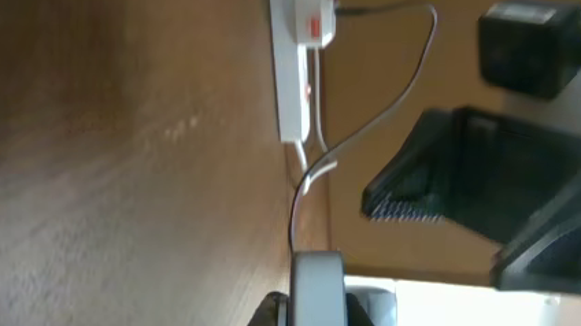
Prompt: For this photo, is the spot at (198,108) or the spot at (347,217) closer to the camera?
Response: The spot at (198,108).

Prompt: the spot at (97,52) or the spot at (577,58) nearer to camera
Response: The spot at (97,52).

Prompt: From where this photo was taken, how far away is the spot at (80,121)? [cm]
Response: Approx. 15.8 centimetres.

Prompt: Determine the distance from the spot at (347,217) to the spot at (295,239). [cm]
Response: Approx. 43.1 centimetres.

Prompt: Roughly how far is the spot at (577,58) from the spot at (198,108) in the actual scene? [cm]
Response: Approx. 19.7 centimetres.

Prompt: Check if the spot at (215,297) is closer to camera than the spot at (295,239). Return a boolean.
Response: True

Prompt: The spot at (80,121) to the spot at (215,297), how far? [cm]
Response: Approx. 16.7 centimetres.

